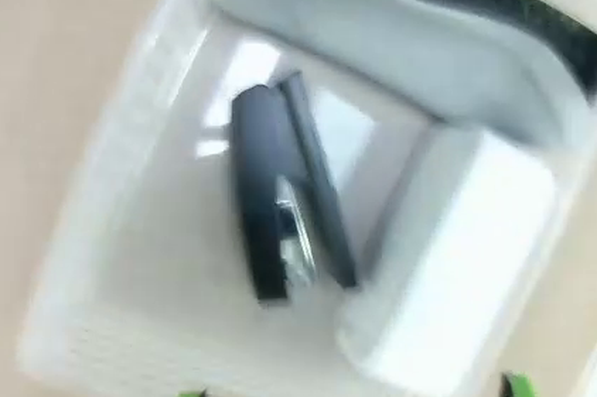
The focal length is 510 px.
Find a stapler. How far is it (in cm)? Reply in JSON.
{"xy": [279, 194], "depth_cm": 25.0}
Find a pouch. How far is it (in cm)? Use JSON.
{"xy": [427, 12], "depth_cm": 18.1}
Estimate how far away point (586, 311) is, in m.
0.357
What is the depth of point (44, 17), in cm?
22.5
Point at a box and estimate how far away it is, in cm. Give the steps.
Location: (456, 257)
Endpoints: (383, 382), (511, 146)
Size in pixels = √((511 − 383)² + (382 − 146)²) = 268 px
Physical size ≈ 12.9 cm
Depth = focal length × physical size ÷ size in pixels = 510 × 12.9 ÷ 268 = 24.5 cm
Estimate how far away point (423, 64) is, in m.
0.227
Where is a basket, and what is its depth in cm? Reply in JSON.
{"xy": [132, 349], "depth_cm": 25.5}
